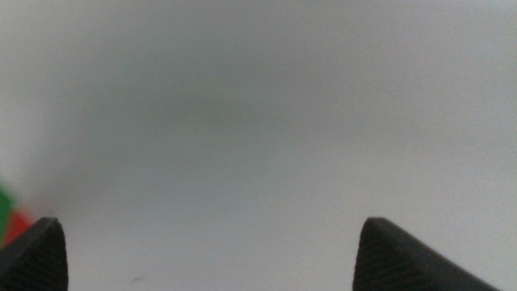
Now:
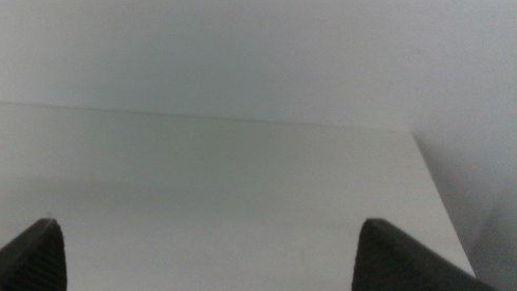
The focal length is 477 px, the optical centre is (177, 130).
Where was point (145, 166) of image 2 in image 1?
[230, 74]
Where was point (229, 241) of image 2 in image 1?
[325, 169]
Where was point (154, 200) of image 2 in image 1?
[243, 118]
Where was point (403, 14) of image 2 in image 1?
out of view
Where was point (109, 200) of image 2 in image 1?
[197, 119]
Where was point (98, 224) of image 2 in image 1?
[190, 150]
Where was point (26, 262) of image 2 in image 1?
on the gripper
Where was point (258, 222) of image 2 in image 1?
[355, 145]
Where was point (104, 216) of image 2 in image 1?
[194, 139]
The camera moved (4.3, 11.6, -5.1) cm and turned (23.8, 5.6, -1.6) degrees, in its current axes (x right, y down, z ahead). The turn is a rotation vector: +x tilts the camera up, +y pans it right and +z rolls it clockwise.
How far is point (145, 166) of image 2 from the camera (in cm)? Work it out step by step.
Match in image 1: (230, 74)
Lens distortion: small
With the camera's turn undone = (230, 74) rotated by (-23.8, -5.6, 1.6) degrees = (182, 278)
Parallax in y = 278 − 166 = 112 px
Pixels from centre = 278 − 130 = 148 px
Depth = (focal length × move down − pixels from centre × move ahead) ÷ parallax = (477 × 11.6 − 148 × (-5.1)) ÷ 112 = (5533.2 − (-754.8)) ÷ 112 = 6288 ÷ 112 = 56.1 cm
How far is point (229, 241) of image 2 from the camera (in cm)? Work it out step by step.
Match in image 1: (325, 169)
Lens distortion: small
With the camera's turn undone = (325, 169) rotated by (-23.8, -5.6, 1.6) degrees = (286, 389)
Parallax in y = 389 − 241 = 148 px
Pixels from centre = 389 − 130 = 259 px
Depth = (focal length × move down − pixels from centre × move ahead) ÷ parallax = (477 × 11.6 − 259 × (-5.1)) ÷ 148 = (5533.2 − (-1320.9)) ÷ 148 = 6854.1 ÷ 148 = 46.3 cm
